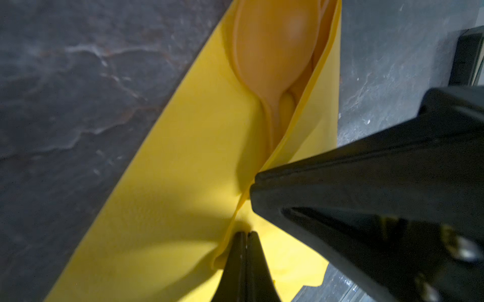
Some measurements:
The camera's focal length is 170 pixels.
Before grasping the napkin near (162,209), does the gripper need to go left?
Yes
